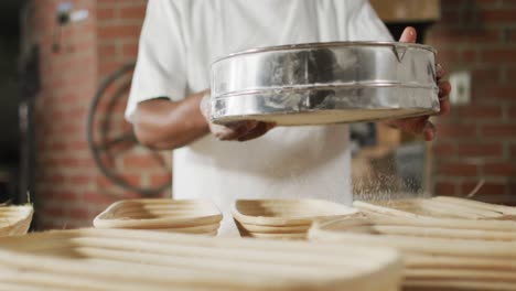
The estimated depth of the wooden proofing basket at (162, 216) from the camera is 1387 millimetres.
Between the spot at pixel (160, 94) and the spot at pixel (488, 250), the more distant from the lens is the spot at pixel (160, 94).
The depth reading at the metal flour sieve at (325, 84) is 1179 millimetres.
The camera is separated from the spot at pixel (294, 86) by 1189 millimetres.
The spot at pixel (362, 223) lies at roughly 1091 millimetres from the camera.
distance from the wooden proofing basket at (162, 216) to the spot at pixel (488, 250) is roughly 542 millimetres
